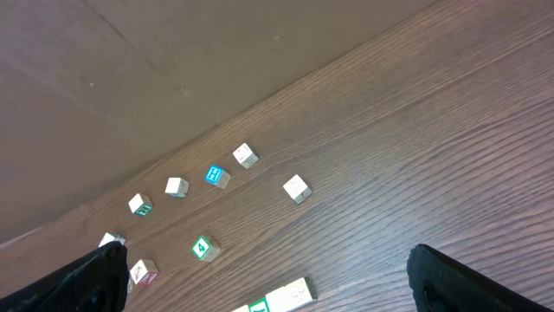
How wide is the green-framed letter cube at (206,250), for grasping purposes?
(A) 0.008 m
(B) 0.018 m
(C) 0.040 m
C
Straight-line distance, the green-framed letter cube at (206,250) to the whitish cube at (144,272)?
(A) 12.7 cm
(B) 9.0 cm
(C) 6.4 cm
A
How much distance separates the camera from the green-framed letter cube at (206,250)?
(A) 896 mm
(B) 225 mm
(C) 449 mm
C
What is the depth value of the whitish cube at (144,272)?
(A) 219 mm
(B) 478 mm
B
